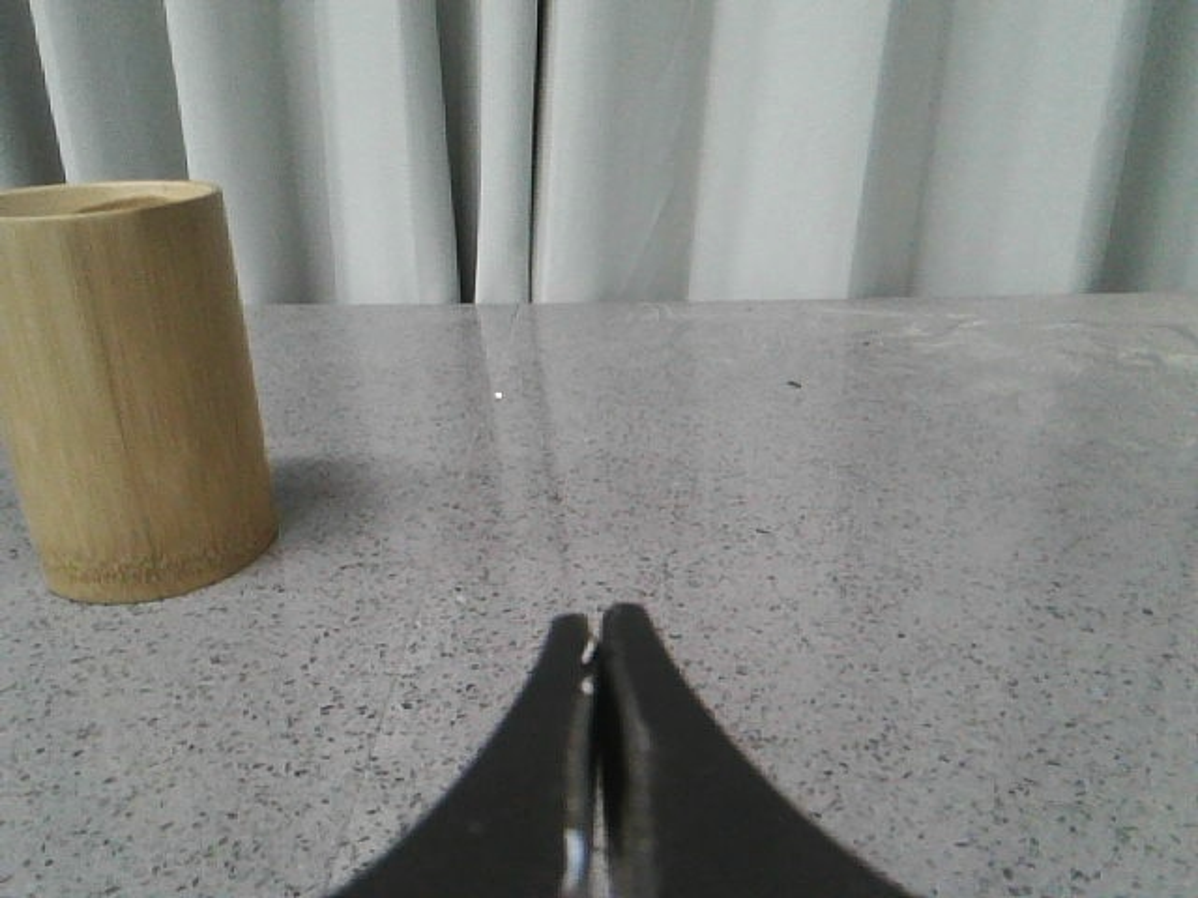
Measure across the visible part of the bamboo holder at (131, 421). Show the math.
Actual span ≈ 14.7 cm
Opposite edges: (91, 185), (159, 597)
Span in the image = √((159 − 91)² + (597 − 185)²) = 418 px
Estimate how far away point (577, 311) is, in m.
0.660
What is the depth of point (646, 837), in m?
0.067
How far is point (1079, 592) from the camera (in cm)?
30.7
